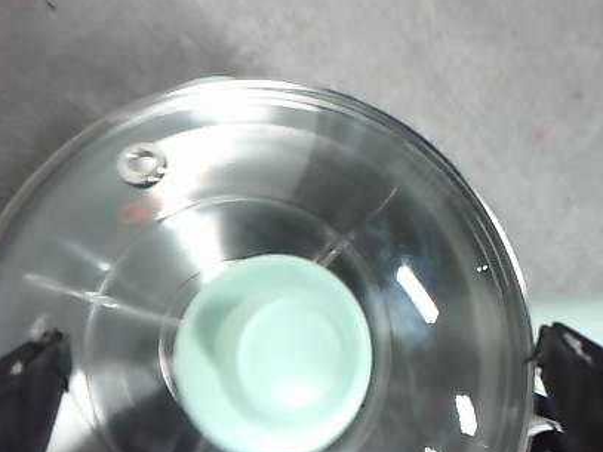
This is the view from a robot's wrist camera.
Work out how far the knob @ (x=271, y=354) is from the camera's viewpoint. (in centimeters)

14.4 cm

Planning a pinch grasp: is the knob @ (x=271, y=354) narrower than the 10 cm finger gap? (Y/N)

Y

